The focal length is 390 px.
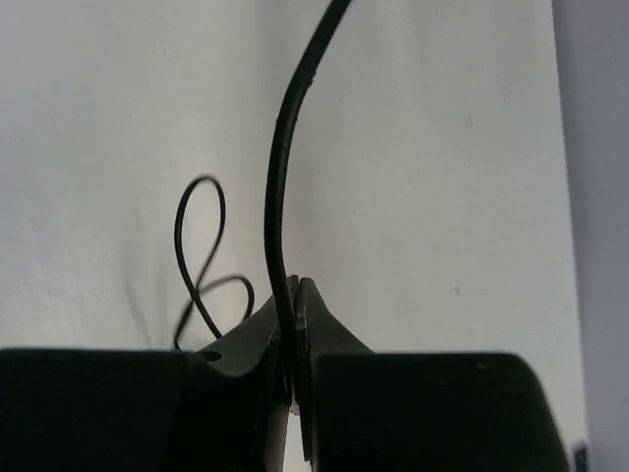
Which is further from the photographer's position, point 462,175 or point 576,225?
point 576,225

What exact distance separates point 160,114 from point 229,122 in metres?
0.06

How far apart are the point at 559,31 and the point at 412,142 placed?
30.2cm

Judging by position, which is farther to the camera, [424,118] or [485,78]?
[485,78]

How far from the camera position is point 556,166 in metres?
0.52

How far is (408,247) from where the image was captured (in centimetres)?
43.2

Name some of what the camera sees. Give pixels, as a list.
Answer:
- cord (278, 177)

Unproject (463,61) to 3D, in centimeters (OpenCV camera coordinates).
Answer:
(17.8, -21.6, 45.6)

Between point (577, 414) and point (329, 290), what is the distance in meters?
0.43

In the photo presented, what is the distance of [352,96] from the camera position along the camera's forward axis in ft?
1.32

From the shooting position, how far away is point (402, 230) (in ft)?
1.41

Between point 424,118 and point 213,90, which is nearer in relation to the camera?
point 213,90

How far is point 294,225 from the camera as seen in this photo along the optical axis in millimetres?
383

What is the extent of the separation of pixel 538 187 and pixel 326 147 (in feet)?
1.00

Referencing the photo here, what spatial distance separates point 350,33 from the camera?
1.316 ft

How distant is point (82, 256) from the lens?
0.32m

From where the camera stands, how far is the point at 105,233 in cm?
32.2

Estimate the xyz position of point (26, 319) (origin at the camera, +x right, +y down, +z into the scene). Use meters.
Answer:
(-0.229, 0.061, 0.302)
